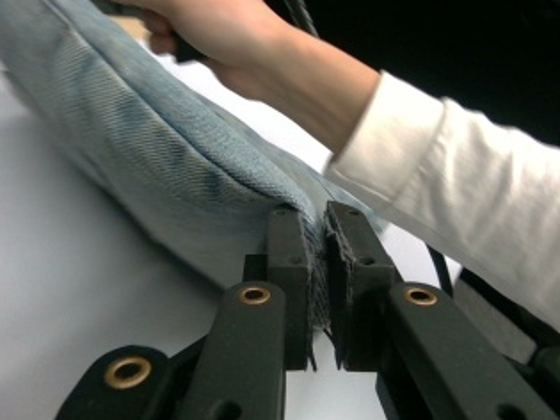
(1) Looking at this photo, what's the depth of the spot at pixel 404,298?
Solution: 0.071 metres
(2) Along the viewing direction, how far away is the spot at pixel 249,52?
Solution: 0.215 metres
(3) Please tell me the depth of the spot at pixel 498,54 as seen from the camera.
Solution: 1.072 metres
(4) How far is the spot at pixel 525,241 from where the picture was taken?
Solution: 0.219 metres
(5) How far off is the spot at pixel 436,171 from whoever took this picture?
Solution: 0.215 metres
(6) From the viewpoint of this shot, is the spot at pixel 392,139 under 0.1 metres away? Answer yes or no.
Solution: no
